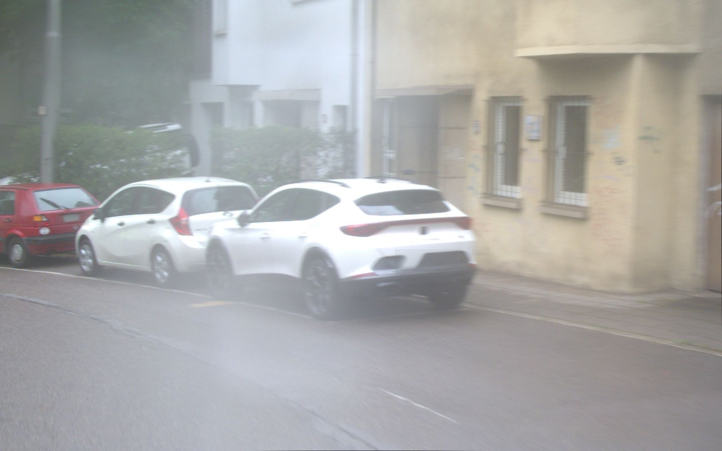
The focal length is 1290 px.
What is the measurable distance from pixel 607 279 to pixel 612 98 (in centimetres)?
214

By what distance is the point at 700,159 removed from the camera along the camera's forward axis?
14.5m

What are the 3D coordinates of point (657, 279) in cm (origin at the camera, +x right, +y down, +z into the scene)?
(342, 67, 1474)

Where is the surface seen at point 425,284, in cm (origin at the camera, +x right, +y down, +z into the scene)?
(70, 67, 1362)

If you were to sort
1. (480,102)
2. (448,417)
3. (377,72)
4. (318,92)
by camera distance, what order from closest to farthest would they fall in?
(448,417) < (480,102) < (377,72) < (318,92)

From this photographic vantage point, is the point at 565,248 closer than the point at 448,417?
No

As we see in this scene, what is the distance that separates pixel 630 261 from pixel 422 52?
6516mm

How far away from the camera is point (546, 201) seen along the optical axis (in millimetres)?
16727

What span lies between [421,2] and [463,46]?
181 cm

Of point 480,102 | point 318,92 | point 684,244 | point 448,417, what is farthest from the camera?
point 318,92

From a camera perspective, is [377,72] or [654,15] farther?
[377,72]

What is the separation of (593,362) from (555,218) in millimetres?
6008

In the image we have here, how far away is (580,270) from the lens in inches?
627

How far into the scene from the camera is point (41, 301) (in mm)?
17166

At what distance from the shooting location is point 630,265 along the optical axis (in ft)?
49.0

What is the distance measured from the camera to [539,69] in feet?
55.0

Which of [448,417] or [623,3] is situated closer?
[448,417]

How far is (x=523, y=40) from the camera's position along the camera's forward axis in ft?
56.4

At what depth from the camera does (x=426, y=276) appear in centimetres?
1364

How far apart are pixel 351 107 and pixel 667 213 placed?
31.7ft

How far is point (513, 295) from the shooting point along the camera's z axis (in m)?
15.4

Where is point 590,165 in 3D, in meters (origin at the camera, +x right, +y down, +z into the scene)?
(2.87, -0.69, 15.97)

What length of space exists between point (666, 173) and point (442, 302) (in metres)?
3.10
